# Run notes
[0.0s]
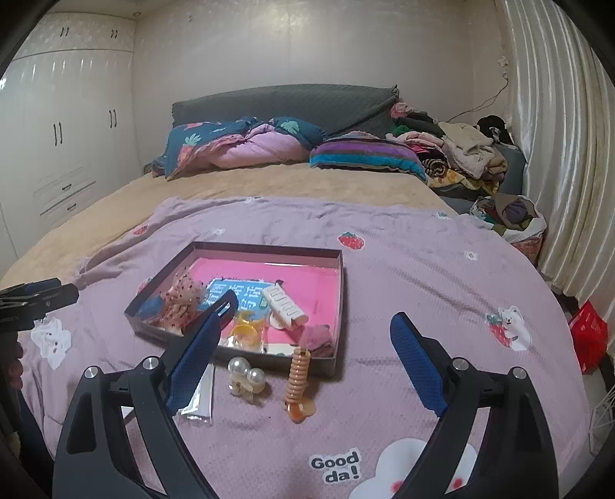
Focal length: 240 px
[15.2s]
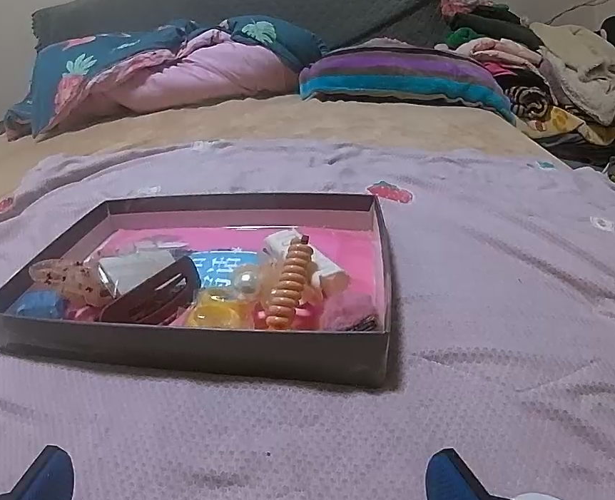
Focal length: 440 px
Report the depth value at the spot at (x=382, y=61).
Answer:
Approximately 47in.
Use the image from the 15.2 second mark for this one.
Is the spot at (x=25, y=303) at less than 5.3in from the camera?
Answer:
No.
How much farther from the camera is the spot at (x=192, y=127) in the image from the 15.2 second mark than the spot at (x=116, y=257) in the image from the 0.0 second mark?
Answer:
23in.
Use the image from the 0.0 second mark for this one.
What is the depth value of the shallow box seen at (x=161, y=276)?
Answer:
Approximately 14in.
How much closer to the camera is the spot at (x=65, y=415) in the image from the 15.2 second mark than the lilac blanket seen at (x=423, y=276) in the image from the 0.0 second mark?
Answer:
6in.
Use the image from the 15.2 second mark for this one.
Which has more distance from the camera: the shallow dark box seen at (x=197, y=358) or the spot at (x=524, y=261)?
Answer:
The spot at (x=524, y=261).
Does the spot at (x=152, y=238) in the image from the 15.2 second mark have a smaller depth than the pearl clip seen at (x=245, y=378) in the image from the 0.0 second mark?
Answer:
No.
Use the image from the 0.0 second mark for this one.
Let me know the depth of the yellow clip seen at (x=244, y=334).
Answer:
Approximately 11in.
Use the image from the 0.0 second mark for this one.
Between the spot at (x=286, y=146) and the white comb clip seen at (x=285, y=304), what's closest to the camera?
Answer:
The white comb clip seen at (x=285, y=304).
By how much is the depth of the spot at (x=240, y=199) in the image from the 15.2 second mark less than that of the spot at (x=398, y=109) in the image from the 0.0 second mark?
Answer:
45in.
